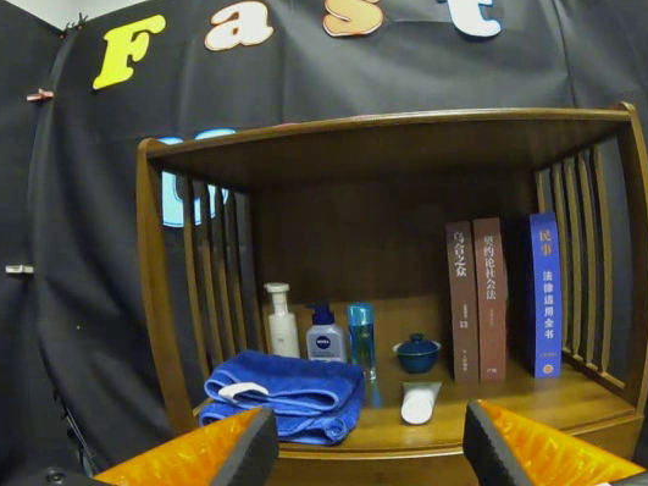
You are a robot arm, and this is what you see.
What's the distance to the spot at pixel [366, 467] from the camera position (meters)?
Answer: 0.35 m
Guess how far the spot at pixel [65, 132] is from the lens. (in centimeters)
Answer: 116 cm
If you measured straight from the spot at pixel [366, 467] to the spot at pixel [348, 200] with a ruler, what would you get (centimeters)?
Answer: 53 cm
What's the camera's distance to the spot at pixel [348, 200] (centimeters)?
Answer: 74 cm
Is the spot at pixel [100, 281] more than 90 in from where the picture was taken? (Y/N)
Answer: N
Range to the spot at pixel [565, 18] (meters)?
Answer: 1.03 m
